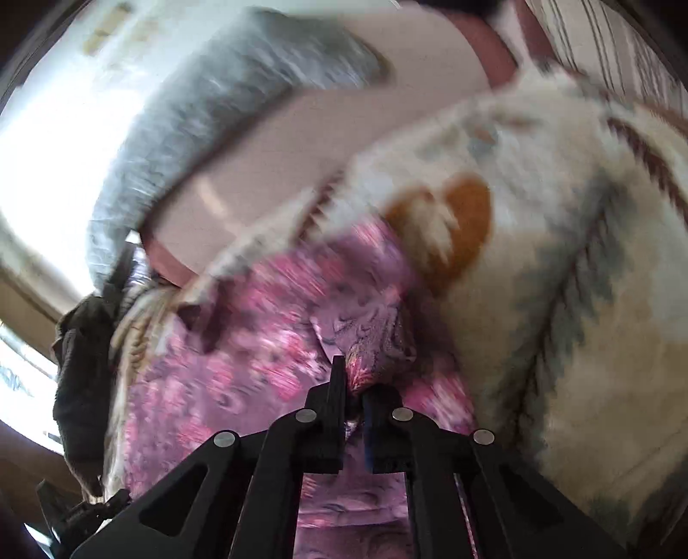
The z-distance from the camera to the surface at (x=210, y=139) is 27.7cm.
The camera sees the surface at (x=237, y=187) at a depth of 36.4cm.
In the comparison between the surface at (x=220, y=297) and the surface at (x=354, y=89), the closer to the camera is the surface at (x=220, y=297).
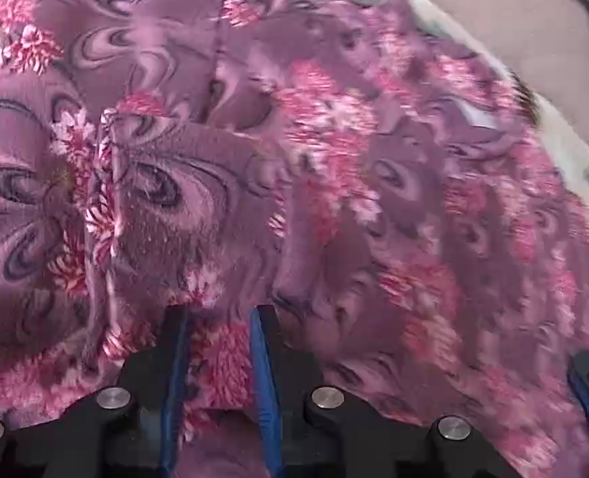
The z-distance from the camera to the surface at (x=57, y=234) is 10.4cm.
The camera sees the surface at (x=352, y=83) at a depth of 20.5cm.
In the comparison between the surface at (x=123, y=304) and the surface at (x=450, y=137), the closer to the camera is the surface at (x=123, y=304).
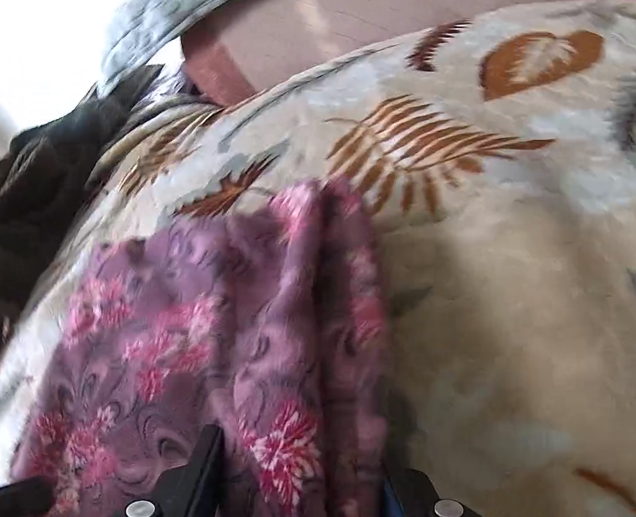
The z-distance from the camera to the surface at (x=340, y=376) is 12.2cm.
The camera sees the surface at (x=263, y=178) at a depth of 32.2cm.
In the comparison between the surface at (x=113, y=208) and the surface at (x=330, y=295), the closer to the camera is the surface at (x=330, y=295).
